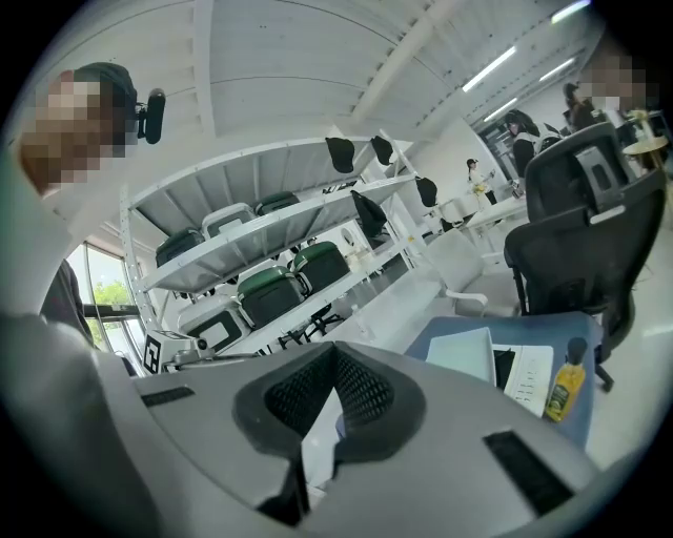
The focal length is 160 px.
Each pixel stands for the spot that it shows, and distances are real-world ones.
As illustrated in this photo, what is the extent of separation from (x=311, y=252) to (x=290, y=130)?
163.1 centimetres

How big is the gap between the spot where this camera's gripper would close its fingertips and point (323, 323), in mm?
2164

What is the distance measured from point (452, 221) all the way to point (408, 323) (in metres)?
4.473

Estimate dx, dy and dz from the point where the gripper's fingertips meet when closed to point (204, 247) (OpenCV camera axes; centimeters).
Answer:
(-51.1, -12.8, 40.3)

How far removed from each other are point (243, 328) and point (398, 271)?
3521 millimetres

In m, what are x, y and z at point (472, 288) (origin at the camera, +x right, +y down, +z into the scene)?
(0.980, 0.158, 0.949)

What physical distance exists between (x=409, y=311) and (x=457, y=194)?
4385mm

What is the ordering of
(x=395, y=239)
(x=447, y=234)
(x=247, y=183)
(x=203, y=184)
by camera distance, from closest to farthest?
1. (x=203, y=184)
2. (x=247, y=183)
3. (x=447, y=234)
4. (x=395, y=239)

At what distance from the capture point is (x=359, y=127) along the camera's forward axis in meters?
1.932

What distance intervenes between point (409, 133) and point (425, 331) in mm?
3884

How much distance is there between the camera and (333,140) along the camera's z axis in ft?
2.644

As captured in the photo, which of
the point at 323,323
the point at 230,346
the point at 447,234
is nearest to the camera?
the point at 230,346

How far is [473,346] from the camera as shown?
1.036 ft

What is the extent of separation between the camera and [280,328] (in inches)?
22.44

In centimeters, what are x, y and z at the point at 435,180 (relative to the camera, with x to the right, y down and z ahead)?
(275.1, -243.4, 373.3)

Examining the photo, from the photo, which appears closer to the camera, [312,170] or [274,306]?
[274,306]

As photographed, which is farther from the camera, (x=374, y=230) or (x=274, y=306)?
(x=374, y=230)

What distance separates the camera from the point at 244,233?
23.08 inches

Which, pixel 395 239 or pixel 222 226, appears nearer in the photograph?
pixel 222 226

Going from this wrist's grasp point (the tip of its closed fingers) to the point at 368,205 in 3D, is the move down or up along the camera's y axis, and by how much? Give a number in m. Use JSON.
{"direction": "up", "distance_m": 0.377}

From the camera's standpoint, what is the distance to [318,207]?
761mm

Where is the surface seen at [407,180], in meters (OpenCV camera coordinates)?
(0.559, -0.697, 1.128)

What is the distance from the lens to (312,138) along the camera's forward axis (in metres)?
0.840

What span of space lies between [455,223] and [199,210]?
5173mm

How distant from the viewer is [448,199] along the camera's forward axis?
12.226 ft

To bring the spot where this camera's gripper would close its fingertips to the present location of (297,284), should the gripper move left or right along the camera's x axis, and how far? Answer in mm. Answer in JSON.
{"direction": "left", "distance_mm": 197}

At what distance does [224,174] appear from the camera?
704 millimetres
